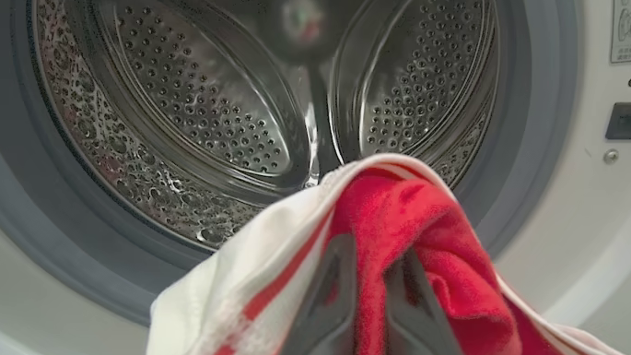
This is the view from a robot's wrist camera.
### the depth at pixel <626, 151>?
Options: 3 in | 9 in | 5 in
9 in

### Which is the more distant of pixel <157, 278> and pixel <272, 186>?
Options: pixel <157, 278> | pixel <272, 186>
pixel <272, 186>

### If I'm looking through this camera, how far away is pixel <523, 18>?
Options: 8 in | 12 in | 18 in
8 in

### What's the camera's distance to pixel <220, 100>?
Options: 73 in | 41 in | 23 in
23 in

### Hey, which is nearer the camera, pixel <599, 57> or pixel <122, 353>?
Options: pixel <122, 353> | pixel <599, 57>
pixel <599, 57>

